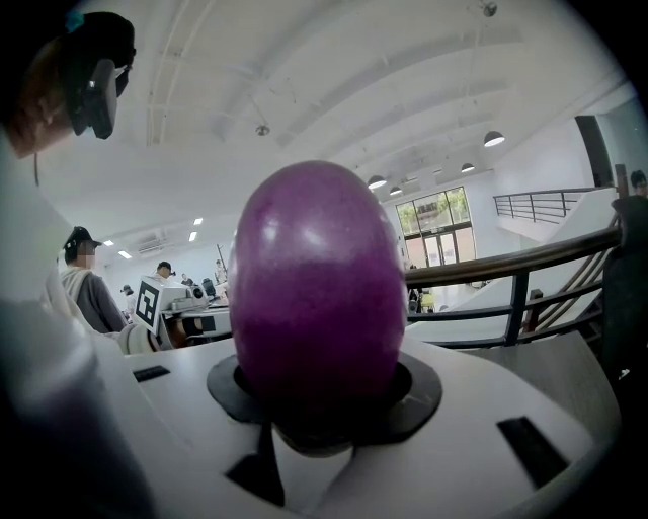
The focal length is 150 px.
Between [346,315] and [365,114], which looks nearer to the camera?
[346,315]

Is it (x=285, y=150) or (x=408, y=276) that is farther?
(x=285, y=150)

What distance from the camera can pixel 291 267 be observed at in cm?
5.2

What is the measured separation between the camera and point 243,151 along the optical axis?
282.6cm

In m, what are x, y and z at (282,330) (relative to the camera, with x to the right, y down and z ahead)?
(-0.015, 0.028, 0.050)

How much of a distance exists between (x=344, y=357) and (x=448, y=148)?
7.344 meters

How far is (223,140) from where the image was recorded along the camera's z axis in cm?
233.5

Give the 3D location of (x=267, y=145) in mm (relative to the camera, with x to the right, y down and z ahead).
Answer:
(-1336, -2434, 2977)

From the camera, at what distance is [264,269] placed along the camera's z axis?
0.052 metres

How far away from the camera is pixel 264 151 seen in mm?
3092

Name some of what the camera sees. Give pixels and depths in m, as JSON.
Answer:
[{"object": "glossy purple egg-shaped eggplant", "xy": [314, 294], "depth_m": 0.051}]

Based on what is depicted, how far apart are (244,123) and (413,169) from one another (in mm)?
6351

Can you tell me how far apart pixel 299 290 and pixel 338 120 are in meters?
4.295

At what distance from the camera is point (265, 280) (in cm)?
5.2

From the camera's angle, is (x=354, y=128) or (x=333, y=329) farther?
(x=354, y=128)

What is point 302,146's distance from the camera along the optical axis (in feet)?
11.419

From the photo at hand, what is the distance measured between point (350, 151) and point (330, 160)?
0.693 metres

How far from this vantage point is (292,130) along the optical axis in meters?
2.881
